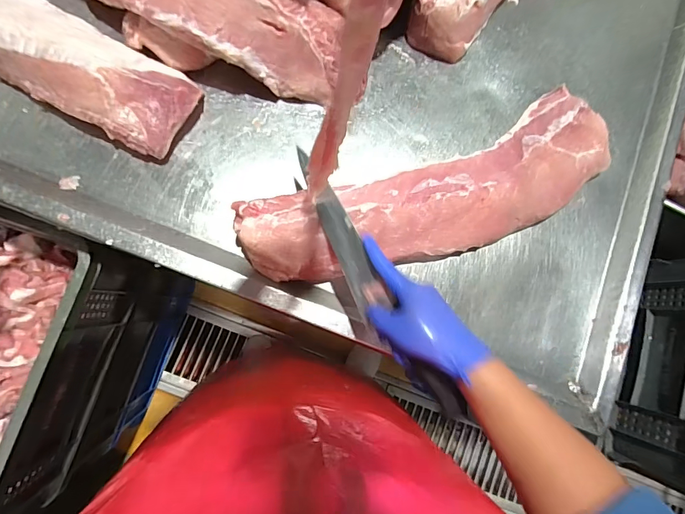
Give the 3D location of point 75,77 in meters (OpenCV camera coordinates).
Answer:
(-0.322, -0.216, 0.476)

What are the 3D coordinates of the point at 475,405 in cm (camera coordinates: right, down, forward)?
(12.7, 14.2, 37.7)

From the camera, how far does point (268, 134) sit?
0.574m

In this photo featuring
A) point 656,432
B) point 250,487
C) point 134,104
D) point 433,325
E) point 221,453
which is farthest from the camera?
point 656,432

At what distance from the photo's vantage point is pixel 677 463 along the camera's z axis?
0.793 metres

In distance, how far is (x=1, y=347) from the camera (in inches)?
26.37

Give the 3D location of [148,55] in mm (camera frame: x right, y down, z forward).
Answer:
(-270, -280, 548)

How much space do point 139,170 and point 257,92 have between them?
0.672 ft

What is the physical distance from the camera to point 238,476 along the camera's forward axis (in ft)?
0.889

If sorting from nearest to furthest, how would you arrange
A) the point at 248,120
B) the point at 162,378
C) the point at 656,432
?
the point at 248,120, the point at 656,432, the point at 162,378

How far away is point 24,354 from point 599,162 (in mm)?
992

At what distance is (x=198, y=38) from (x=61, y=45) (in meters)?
0.157

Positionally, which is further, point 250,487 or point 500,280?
point 500,280

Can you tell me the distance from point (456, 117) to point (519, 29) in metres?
0.190

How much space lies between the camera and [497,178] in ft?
1.788

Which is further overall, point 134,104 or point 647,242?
point 647,242

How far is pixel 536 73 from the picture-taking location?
643 mm

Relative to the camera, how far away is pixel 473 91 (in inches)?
24.78

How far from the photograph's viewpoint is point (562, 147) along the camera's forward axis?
57.7cm

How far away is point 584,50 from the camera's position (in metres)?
0.653

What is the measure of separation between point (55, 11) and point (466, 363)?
0.653 meters

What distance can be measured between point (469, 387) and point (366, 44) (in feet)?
1.005

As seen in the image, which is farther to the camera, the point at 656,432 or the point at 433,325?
the point at 656,432
